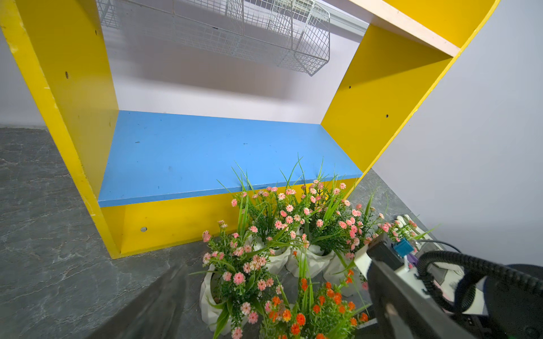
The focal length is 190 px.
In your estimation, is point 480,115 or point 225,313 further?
point 480,115

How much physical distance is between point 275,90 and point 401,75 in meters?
0.383

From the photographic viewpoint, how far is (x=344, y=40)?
632 mm

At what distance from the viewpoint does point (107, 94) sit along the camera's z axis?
0.293 m

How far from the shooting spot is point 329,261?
383 mm

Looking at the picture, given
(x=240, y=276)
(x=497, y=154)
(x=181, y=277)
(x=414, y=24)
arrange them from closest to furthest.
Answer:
(x=181, y=277)
(x=240, y=276)
(x=414, y=24)
(x=497, y=154)

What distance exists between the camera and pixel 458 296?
0.466 feet

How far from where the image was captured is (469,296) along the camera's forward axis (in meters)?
0.141

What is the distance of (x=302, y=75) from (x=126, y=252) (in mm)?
650

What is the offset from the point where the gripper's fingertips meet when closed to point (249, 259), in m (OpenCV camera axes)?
(-0.031, 0.062, 0.151)

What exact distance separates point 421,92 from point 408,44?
93mm

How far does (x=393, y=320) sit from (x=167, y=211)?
407 mm

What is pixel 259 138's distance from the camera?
0.430 m

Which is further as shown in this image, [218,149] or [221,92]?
[221,92]

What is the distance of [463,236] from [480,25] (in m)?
0.540

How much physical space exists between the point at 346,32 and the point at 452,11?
357 millimetres

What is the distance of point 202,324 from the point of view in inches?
11.46

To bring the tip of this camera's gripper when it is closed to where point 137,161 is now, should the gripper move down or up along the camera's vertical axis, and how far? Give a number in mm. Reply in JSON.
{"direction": "up", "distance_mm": 58}

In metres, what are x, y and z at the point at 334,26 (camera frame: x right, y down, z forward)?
(0.189, -0.408, 0.589)

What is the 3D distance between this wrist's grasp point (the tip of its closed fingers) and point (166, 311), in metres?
0.048

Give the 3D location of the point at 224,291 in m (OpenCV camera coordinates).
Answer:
(-0.059, 0.140, 0.228)

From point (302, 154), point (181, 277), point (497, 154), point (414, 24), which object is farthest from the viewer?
point (497, 154)

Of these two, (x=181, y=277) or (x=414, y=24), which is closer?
(x=181, y=277)

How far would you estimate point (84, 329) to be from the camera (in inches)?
9.90

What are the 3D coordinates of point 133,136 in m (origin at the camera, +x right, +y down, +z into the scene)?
(-0.236, -0.048, 0.319)

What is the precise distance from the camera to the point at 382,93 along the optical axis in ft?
1.350

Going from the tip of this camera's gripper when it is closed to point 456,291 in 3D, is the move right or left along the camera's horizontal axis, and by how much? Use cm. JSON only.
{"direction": "right", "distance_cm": 14.0}
